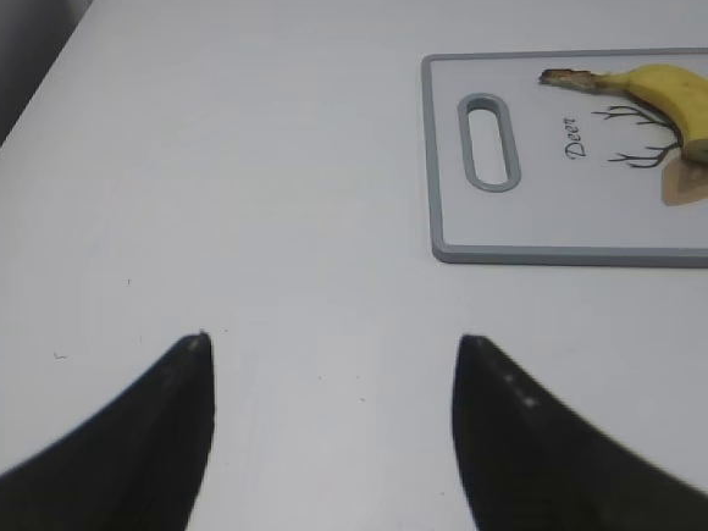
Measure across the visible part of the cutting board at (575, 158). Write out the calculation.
Actual span ≈ 18.5 cm
Endpoints: (427, 158), (679, 158)
Apparent span = 679 − 427 = 252 px
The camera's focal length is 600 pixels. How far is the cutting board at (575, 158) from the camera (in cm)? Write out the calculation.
Distance = focal length × actual span ÷ apparent span = 600 × 18.5 ÷ 252 = 44.0 cm
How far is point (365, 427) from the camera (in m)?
0.34
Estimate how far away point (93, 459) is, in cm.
7.5
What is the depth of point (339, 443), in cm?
33.9
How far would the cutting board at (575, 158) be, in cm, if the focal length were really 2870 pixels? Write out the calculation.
Distance = focal length × actual span ÷ apparent span = 2870 × 18.5 ÷ 252 = 210.7 cm
